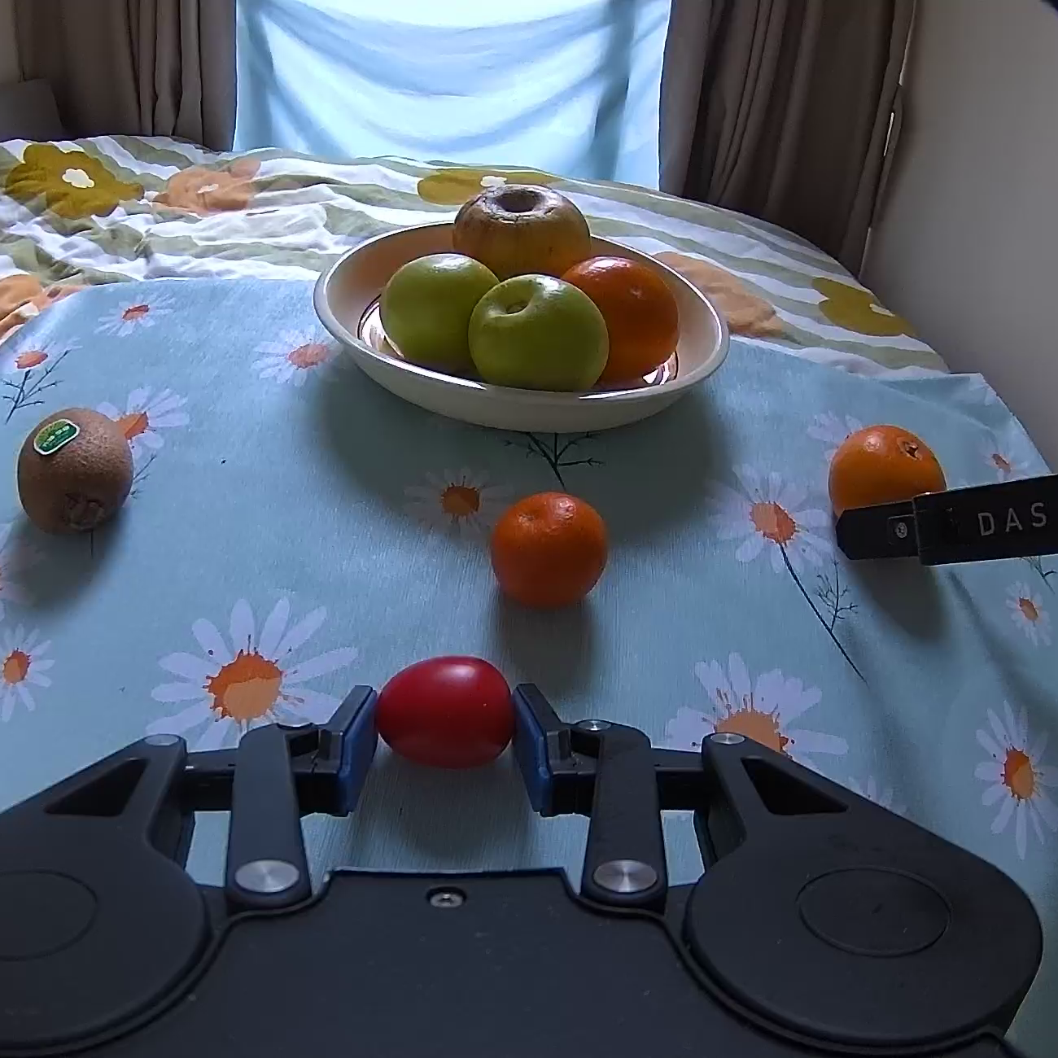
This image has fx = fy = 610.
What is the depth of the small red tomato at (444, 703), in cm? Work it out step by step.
Real span ≈ 2.7 cm
Edge pixels: (444, 656), (444, 768)
Apparent span = 768 − 656 = 112 px
Depth = focal length × real span ÷ apparent span = 610 × 2.7 ÷ 112 = 14.7 cm
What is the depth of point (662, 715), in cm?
16.8
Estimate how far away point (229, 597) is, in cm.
19.1
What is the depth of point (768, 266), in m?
0.854
